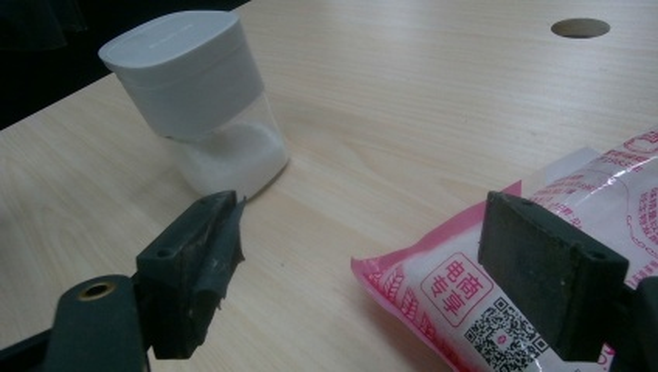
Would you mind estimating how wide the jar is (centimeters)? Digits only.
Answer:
7.6
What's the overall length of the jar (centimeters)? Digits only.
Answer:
13.8
